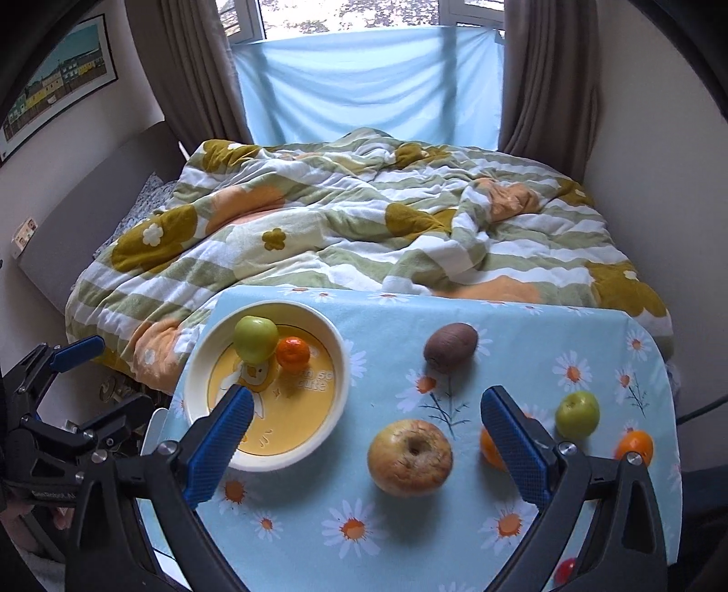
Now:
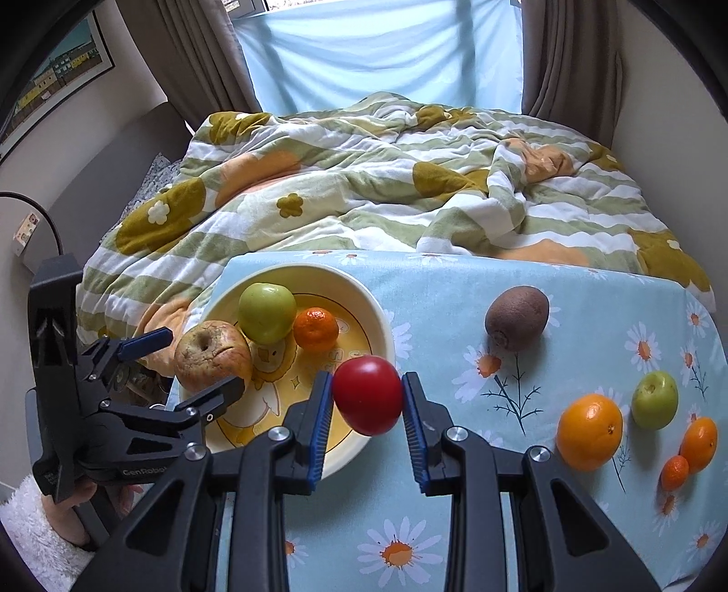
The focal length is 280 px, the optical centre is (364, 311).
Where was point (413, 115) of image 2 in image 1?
[392, 153]
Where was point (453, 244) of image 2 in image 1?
[414, 283]
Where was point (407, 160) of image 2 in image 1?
[381, 202]
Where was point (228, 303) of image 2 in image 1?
[222, 330]
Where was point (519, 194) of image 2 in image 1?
[482, 233]
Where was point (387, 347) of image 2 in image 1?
[345, 369]
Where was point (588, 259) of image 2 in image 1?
[540, 293]
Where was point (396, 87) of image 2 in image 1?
[380, 122]
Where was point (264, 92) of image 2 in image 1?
[255, 119]
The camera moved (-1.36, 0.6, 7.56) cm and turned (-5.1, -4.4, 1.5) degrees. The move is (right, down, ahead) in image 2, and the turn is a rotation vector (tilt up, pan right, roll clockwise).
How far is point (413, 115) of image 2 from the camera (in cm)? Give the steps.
Match in image 1: (392, 153)
Lens distortion: too large to triangulate
Estimated depth ≈ 81.3 cm
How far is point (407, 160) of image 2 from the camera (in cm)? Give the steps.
Match in image 1: (381, 202)
Lens distortion: too large to triangulate
Estimated depth ≈ 60.3 cm
